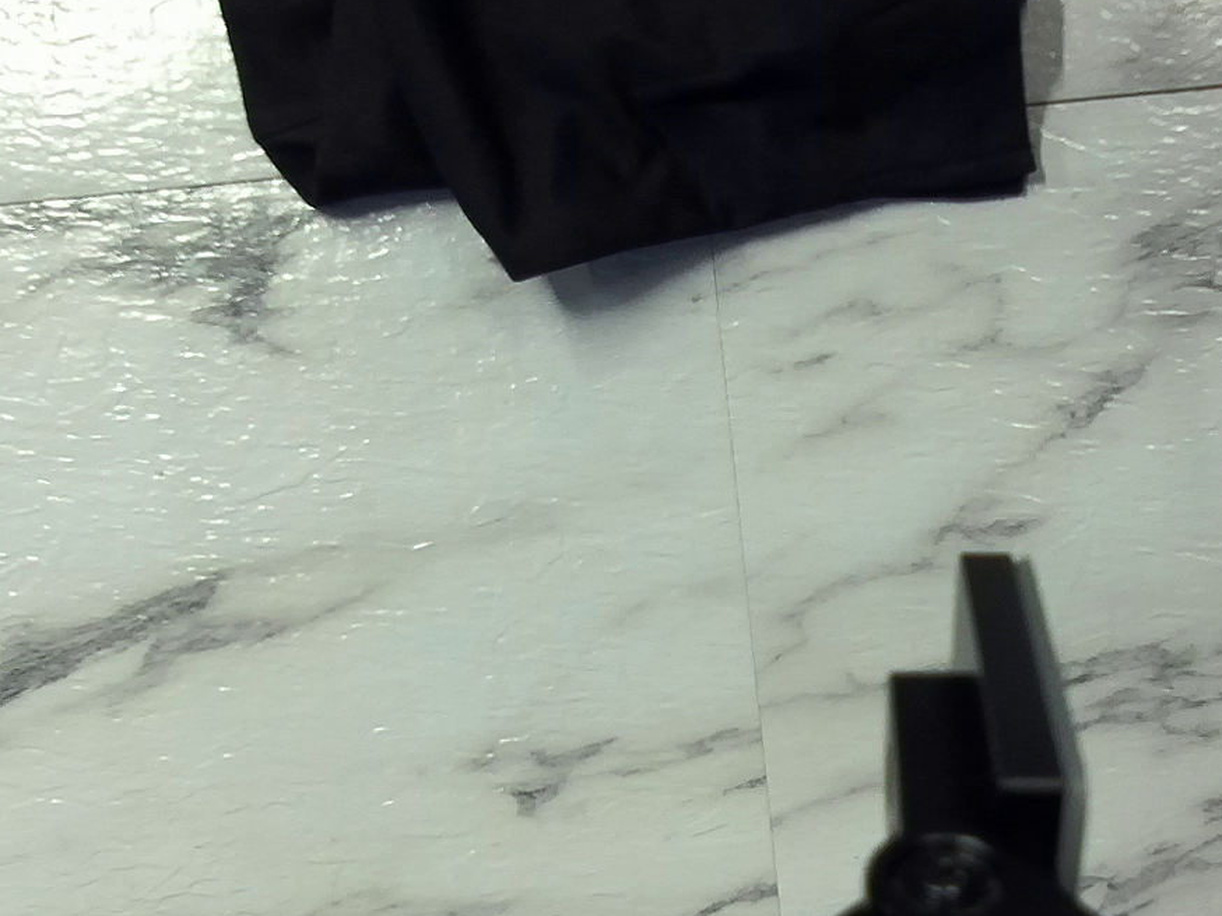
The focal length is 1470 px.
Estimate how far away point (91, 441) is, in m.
0.467
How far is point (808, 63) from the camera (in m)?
0.439
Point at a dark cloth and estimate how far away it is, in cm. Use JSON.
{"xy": [652, 31], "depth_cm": 43.7}
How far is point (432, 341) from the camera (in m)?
0.463
